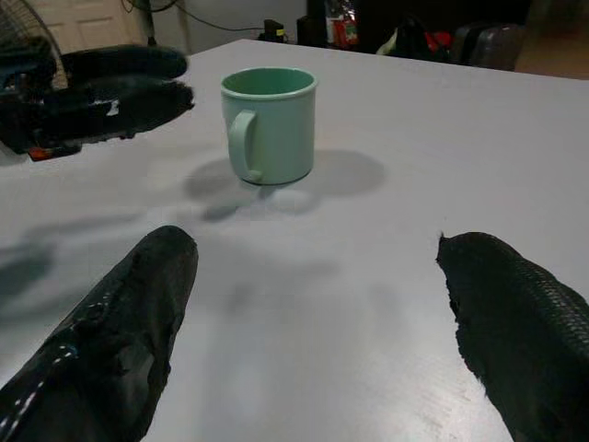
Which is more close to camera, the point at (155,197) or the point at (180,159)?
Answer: the point at (155,197)
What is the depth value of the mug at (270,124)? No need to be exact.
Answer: 12 inches
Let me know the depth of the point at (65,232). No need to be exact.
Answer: 12 inches
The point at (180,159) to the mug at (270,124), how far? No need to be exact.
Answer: 5 inches
